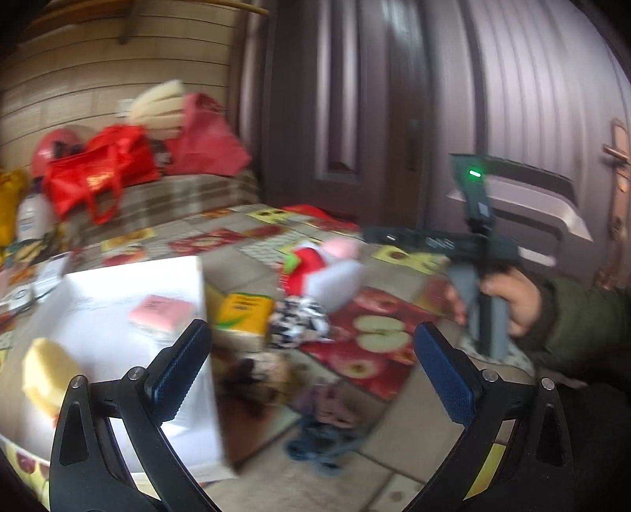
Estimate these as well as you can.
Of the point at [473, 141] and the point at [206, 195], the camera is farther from the point at [206, 195].
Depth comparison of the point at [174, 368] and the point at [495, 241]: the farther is the point at [495, 241].
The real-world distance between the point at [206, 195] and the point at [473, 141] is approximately 880 millimeters.
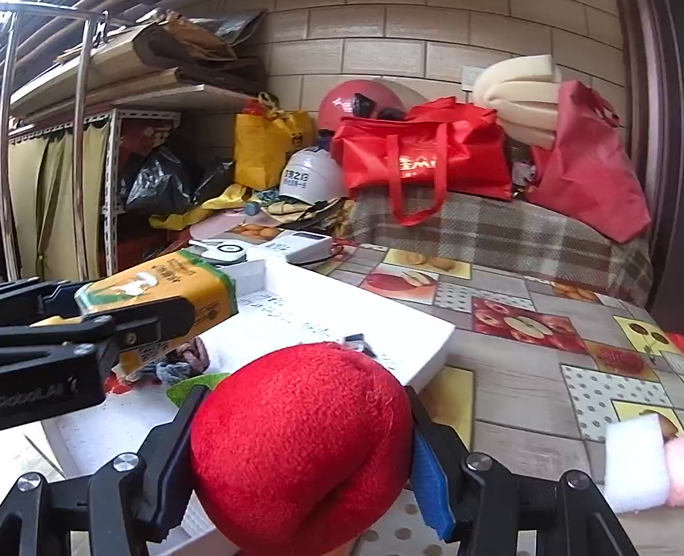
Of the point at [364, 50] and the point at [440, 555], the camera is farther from the point at [364, 50].
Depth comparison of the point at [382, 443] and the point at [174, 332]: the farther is the point at [174, 332].
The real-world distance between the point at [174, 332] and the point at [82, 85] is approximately 924 millimeters.
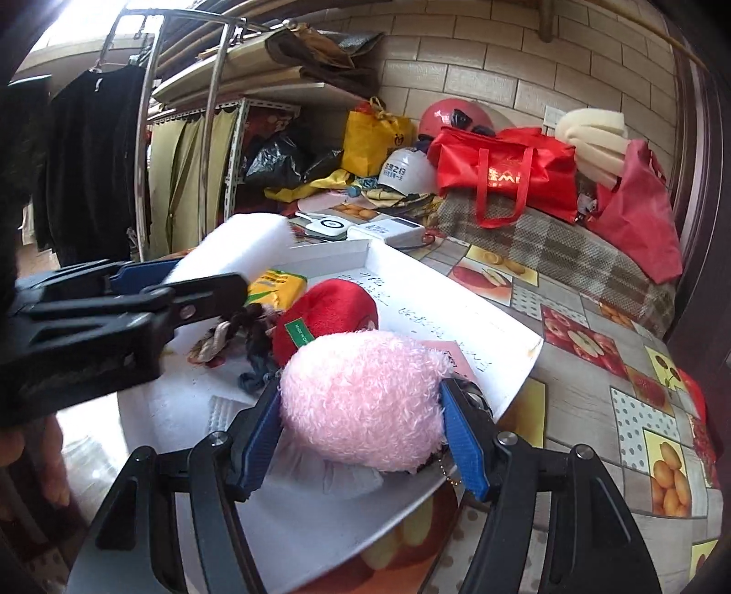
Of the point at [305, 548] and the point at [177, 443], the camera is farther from the point at [177, 443].
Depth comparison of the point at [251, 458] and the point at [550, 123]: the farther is the point at [550, 123].
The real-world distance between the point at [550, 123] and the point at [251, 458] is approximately 1134 millimeters.
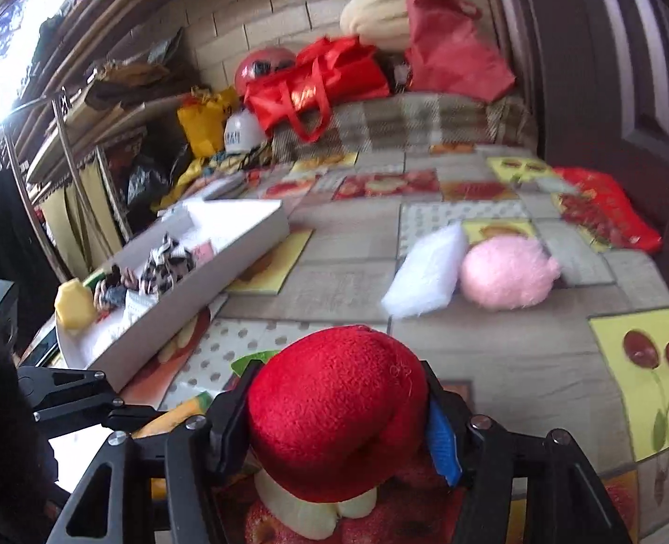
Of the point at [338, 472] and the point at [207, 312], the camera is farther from the point at [207, 312].
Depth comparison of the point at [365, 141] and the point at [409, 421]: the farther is the point at [365, 141].
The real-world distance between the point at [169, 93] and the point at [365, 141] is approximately 783 millimeters.
